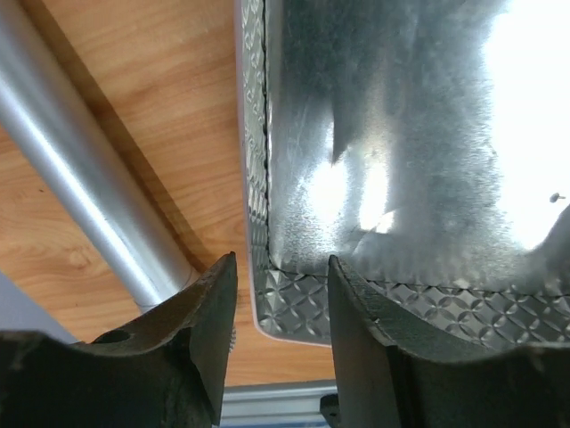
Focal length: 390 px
Ranking pixel <224, 137> and pixel <433, 44> by distance from the camera, which comes out farther?
A) pixel <433, 44>
B) pixel <224, 137>
B)
What's the camera depth reading for pixel <500, 340>?
A) 734 mm
B) 195 mm
C) 1424 mm
D) 378 mm
B)
how far behind pixel <323, 181>, depth-wise, is pixel <13, 259>?
A) 122 mm
B) 41 mm
C) 70 mm
D) 212 mm
C)
How far away does pixel <16, 154> sit from the point where this was shot?
A) 1319 mm
B) 198 mm
C) 701 mm
D) 373 mm
B)
Can you measure pixel <356, 395> to pixel <224, 137>?
A) 71 mm
B) 125 mm
C) 40 mm
B)
Estimate the real-world distance between pixel <433, 44> and pixel <500, 340>.
A) 149 mm
B) 234 mm
A)
Is pixel <356, 395> at less than 40 mm from the camera?
A) No
B) Yes
A)
